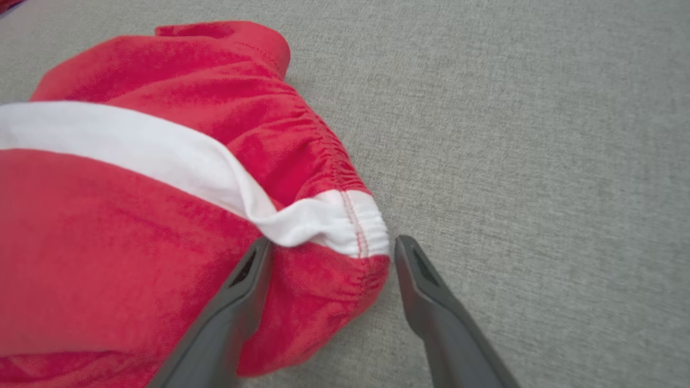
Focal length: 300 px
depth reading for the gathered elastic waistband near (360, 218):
8.9 centimetres
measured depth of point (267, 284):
9.2 centimetres
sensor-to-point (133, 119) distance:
9.4 centimetres
